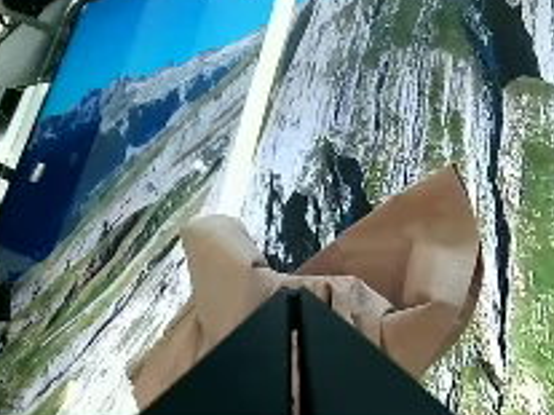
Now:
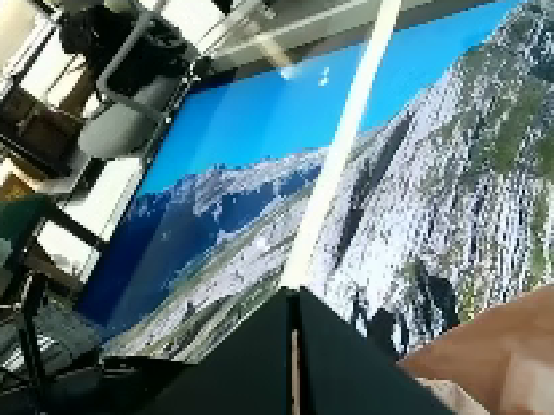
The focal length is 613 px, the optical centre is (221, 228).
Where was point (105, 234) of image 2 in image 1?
[10, 162]
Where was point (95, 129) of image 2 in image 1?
[0, 55]
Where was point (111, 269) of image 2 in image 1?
[20, 197]
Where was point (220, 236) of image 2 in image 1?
[129, 152]
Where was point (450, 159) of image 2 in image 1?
[354, 39]
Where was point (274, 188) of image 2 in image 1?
[179, 95]
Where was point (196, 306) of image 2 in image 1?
[113, 223]
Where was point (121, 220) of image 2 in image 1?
[27, 146]
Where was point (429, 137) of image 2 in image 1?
[333, 20]
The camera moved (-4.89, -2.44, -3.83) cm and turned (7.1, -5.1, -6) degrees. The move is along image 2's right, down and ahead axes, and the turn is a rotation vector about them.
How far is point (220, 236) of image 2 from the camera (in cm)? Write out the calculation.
In image 1: (129, 152)
Lens distortion: small
Corrected for the turn = (129, 152) rotated by (-7.1, 5.1, 6) degrees = (189, 222)
Shift in x = 189 - 220 = -31 px
Pixels from centre = 189 - 221 = -32 px
Depth = (focal length * move right - pixels from centre * move ahead) / shift = (613 * (-4.89) - (-32) * (-3.83)) / (-31) = (-2997.57 - 122.56) / (-31) = -3120.13 / (-31) = 100.6 cm
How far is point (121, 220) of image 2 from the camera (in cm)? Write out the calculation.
In image 1: (27, 146)
Lens distortion: small
Corrected for the turn = (27, 146) rotated by (-7.1, 5.1, 6) degrees = (93, 207)
Shift in x = 93 - 121 = -28 px
Pixels from centre = 93 - 221 = -128 px
Depth = (focal length * move right - pixels from centre * move ahead) / shift = (613 * (-4.89) - (-128) * (-3.83)) / (-28) = (-2997.57 - 490.24) / (-28) = -3487.81 / (-28) = 124.6 cm
